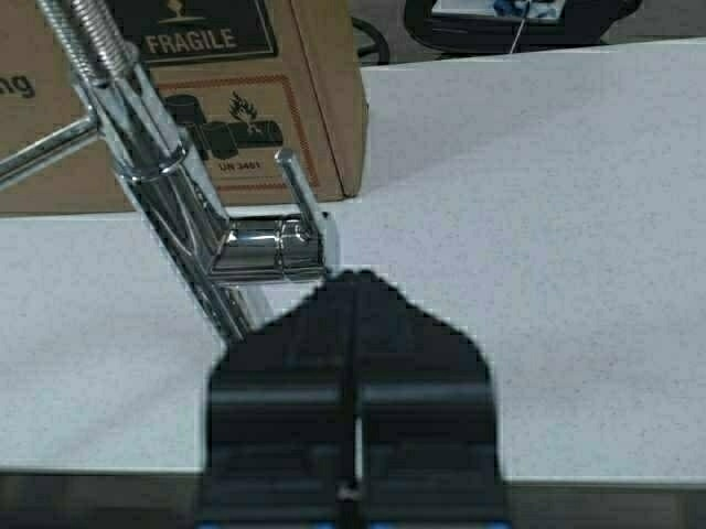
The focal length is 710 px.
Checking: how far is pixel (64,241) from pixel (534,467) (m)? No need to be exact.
roughly 0.47 meters
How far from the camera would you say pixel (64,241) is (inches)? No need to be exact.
It's about 26 inches away.
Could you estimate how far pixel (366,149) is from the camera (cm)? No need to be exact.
Looks like 69 centimeters.
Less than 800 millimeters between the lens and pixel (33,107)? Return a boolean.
true
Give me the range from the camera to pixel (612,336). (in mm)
I'd say 511 millimeters.
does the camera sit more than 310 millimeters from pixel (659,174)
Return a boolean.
true
